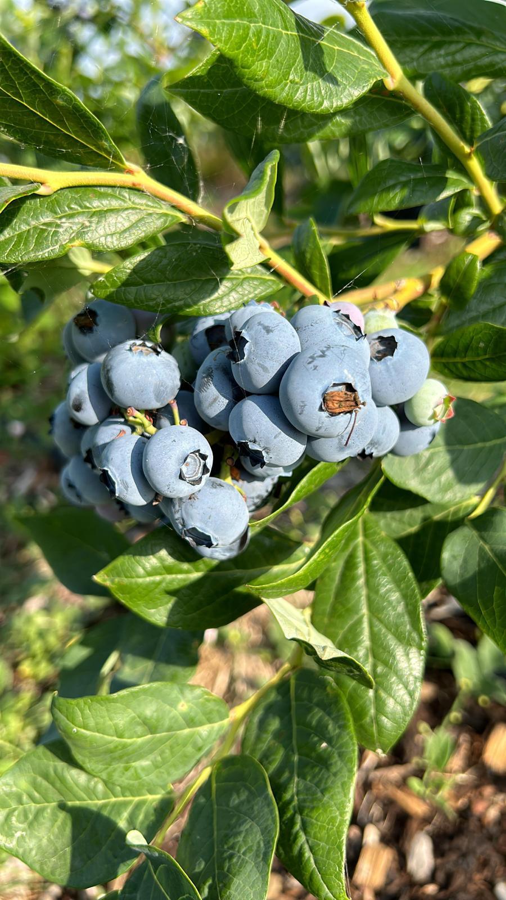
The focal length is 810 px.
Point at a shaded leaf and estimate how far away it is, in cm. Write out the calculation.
Location: (374, 629)
Opposite edges: (359, 517), (390, 746)
Apparent size = sqrt((390 - 359)^2 + (746 - 517)^2) = 231 px
Physical size: about 5.2 cm
Distance from the camera = focal length * physical size / apparent size = 810 * 5.2 / 231 = 18.2 cm
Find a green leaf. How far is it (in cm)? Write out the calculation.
Location: (275, 117)
Opposite edges: (167, 88), (408, 117)
Apparent size = sqrt((408 - 167)^2 + (117 - 88)^2) = 243 px
Physical size: about 5.1 cm
Distance from the camera = focal length * physical size / apparent size = 810 * 5.1 / 243 = 17.0 cm
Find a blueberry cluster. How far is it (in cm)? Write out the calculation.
Location: (233, 410)
Opposite edges: (55, 440), (444, 386)
Apparent size = sqrt((444 - 55)^2 + (440 - 386)^2) = 393 px
Physical size: about 7.3 cm
Distance from the camera = focal length * physical size / apparent size = 810 * 7.3 / 393 = 15.0 cm
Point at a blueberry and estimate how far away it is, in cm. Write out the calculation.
Location: (326, 391)
Opposite edges: (305, 433), (347, 347)
Apparent size = sqrt((347 - 305)^2 + (433 - 347)^2) = 96 px
Physical size: about 1.6 cm
Distance from the camera = focal length * physical size / apparent size = 810 * 1.6 / 96 = 13.5 cm
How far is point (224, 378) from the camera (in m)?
0.149
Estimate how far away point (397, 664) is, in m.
0.176
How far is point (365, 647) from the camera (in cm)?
17.9
